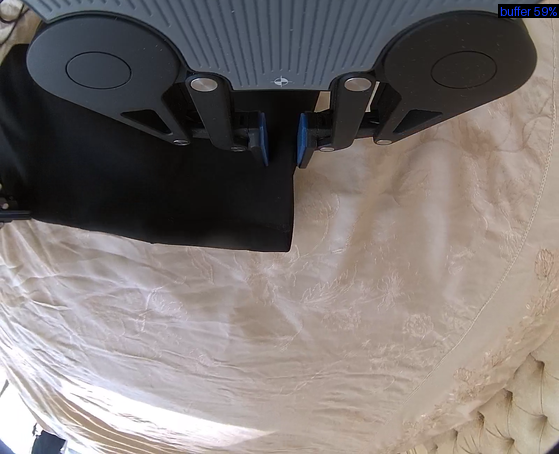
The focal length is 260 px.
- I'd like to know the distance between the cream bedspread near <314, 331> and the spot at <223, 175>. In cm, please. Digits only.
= 25.8
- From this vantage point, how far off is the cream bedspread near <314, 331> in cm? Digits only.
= 33.2
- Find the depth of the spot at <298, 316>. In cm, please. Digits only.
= 31.3
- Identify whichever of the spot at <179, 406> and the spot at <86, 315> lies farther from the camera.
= spot at <179, 406>
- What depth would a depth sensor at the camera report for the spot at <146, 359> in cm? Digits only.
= 35.6
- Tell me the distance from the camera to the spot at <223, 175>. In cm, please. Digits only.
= 16.9
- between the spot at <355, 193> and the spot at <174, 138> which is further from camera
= spot at <355, 193>
